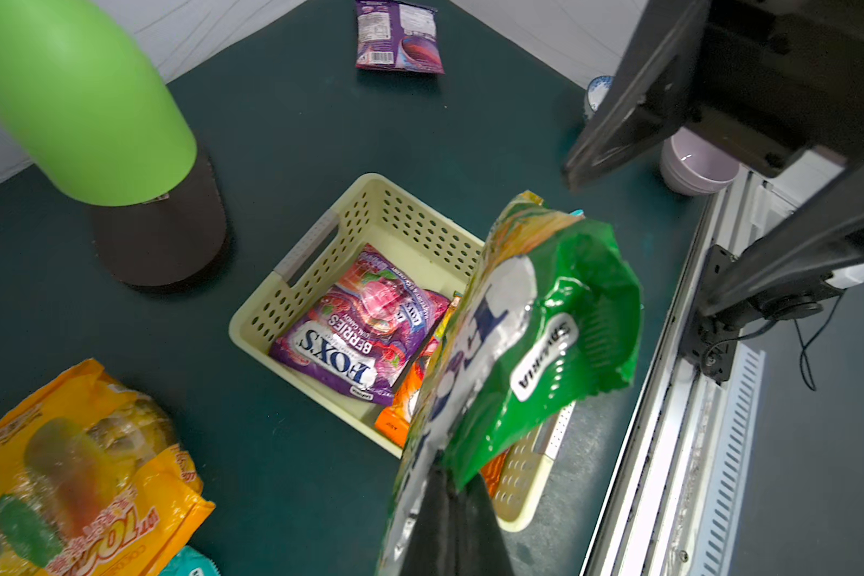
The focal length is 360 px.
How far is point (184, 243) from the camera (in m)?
0.380
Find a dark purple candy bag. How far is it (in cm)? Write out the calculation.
Position in the image: (399, 33)
Edge pixels: (358, 31), (436, 37)
Size in pixels = √((436 − 358)² + (37 − 31)²) = 78 px
Real size ≈ 12.1 cm
Depth = focal length × real size ÷ size in pixels = 360 × 12.1 ÷ 78 = 55.8 cm
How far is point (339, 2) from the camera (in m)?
0.591
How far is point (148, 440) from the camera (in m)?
0.284
